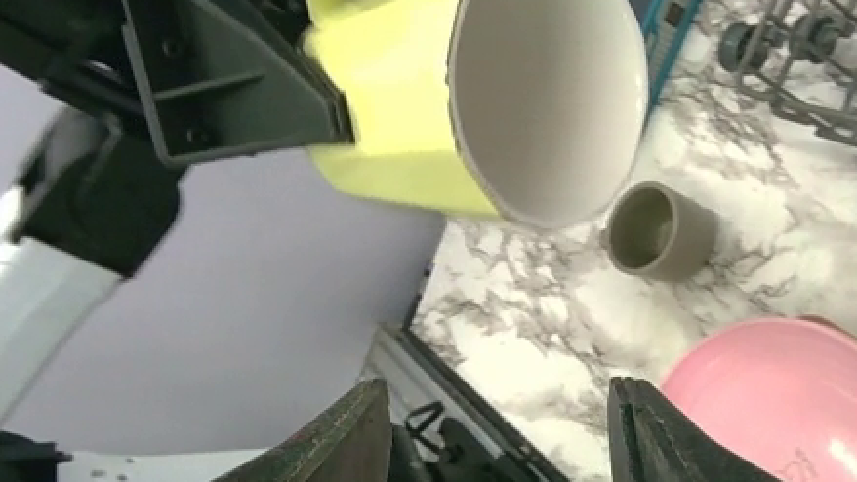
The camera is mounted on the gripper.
Q1. If I add a logo on one half, which half makes it overlap the pink plate at pixel (789, 393), right or left?
A1. right

Q2. If the image is split into two equal columns numbered 0 and 1 from the right, which holds the pink plate at pixel (789, 393), column 0 or column 1?
A2. column 0

